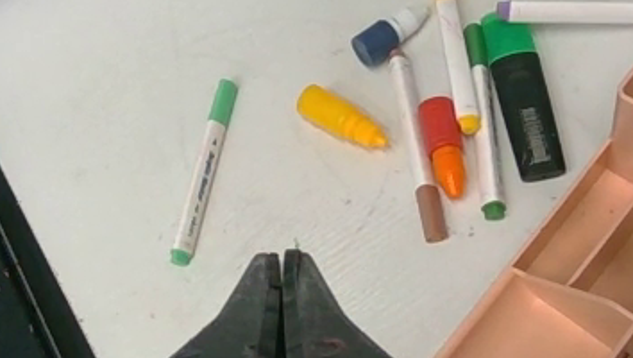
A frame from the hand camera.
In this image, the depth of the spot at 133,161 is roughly 19.6 inches.
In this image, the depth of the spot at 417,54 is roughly 18.8 inches.
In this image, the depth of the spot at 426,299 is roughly 16.3 inches.
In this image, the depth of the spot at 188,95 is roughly 20.0 inches.
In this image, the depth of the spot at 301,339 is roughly 3.9 inches.
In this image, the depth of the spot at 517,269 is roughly 14.4 inches.
